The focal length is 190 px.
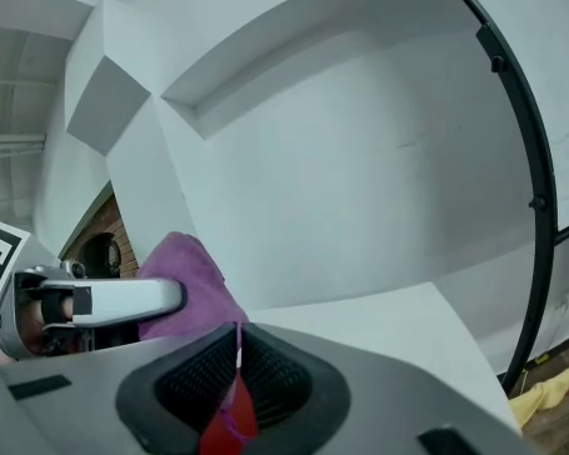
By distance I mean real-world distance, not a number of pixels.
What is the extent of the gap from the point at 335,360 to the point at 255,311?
0.434m

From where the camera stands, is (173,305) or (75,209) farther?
(75,209)

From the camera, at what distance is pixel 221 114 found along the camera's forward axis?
0.561m

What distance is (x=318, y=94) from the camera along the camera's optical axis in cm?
47.9

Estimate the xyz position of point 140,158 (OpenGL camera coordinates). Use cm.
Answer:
(-45.9, 23.2, -48.0)

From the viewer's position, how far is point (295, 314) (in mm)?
406

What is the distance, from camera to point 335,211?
0.541 meters

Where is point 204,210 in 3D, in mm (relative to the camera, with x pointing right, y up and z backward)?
(-233, 50, -517)

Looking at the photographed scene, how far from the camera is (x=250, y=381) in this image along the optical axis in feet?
0.293

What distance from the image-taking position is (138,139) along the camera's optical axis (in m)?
0.469

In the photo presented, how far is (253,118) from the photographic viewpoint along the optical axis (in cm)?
54.0

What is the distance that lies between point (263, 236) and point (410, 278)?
1.536 ft

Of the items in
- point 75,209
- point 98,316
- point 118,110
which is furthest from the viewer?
point 75,209

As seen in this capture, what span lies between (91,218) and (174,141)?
3.839 ft

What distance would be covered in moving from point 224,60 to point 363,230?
64.3 centimetres

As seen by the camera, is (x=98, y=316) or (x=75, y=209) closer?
(x=98, y=316)

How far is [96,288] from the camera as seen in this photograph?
0.083m

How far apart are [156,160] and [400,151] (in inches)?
27.03

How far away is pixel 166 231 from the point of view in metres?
0.505

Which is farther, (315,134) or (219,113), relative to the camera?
(219,113)

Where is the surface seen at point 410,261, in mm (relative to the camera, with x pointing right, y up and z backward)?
(364, -97, -511)

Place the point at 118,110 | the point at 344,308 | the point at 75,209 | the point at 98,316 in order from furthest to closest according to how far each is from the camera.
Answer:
the point at 75,209 > the point at 118,110 > the point at 344,308 > the point at 98,316

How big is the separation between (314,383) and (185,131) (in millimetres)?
680
